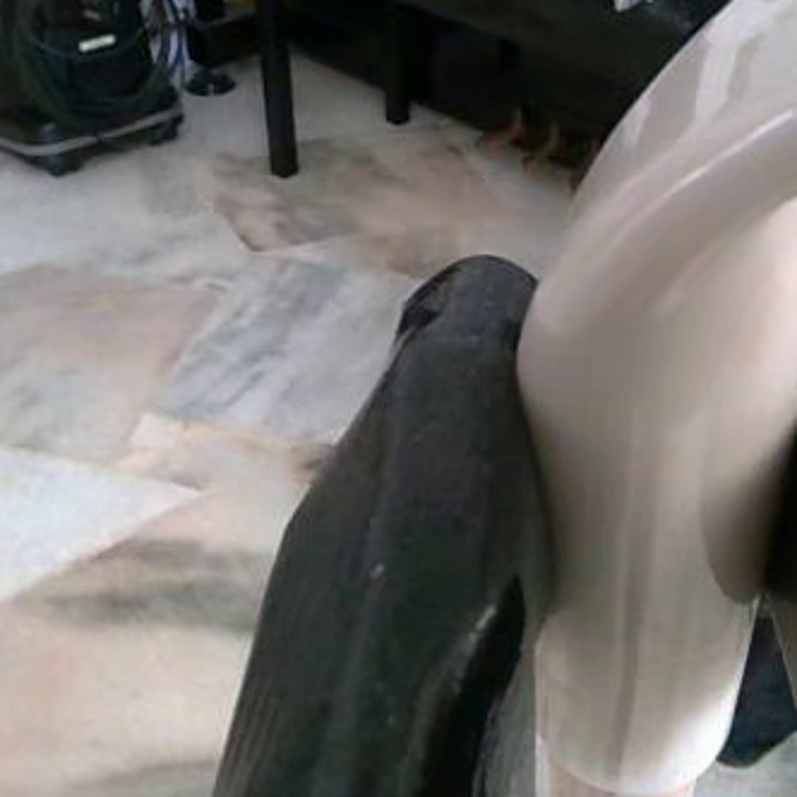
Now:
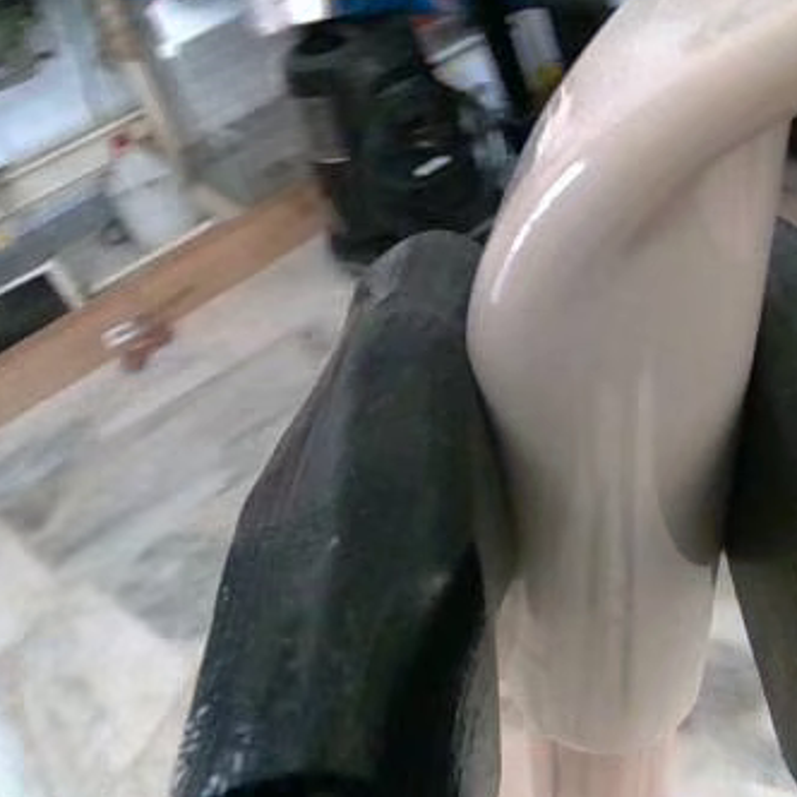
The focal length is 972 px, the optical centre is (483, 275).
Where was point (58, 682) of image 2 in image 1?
out of view
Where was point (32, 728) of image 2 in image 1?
out of view
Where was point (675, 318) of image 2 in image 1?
moved
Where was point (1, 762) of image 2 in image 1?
out of view
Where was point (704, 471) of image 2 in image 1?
on the gripper
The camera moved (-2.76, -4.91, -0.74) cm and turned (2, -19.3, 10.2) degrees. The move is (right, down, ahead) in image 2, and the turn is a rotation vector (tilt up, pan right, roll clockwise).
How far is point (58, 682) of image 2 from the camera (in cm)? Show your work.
Same point in image 1: out of view, so can't triangulate
Depth ≈ 108.0 cm
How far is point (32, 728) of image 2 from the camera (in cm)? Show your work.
Same point in image 1: out of view, so can't triangulate
Depth ≈ 103.8 cm
